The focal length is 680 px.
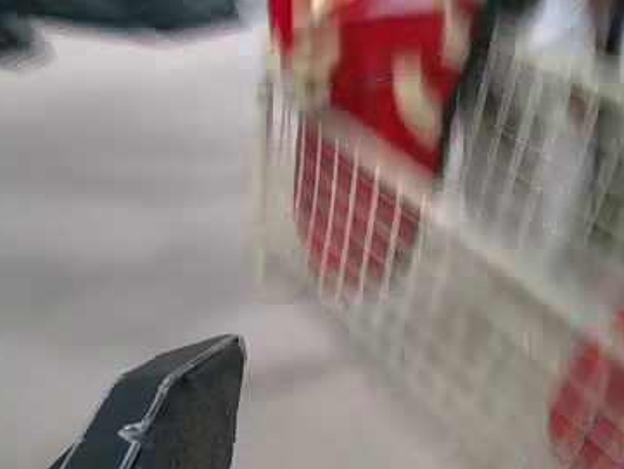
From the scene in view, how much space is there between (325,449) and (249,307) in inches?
3.68

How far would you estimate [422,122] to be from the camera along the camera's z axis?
0.779ft

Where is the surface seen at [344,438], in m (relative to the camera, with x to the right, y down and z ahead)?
(0.013, 0.081, 0.263)

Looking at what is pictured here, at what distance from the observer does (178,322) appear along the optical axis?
31.8cm

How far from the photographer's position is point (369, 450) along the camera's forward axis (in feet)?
0.847

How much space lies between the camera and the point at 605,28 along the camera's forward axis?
0.255 m

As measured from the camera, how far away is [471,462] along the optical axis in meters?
0.254

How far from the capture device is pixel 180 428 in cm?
7.8

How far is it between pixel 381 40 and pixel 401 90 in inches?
0.71

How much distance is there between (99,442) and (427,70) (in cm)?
19.0

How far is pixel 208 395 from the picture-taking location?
0.293 feet

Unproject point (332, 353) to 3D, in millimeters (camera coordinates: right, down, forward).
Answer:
(9, 54, 304)

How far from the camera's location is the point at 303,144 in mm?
267

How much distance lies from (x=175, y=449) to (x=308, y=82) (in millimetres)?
185

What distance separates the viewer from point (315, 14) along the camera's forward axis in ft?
0.760

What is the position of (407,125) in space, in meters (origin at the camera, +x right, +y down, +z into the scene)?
(0.033, -0.038, 0.238)
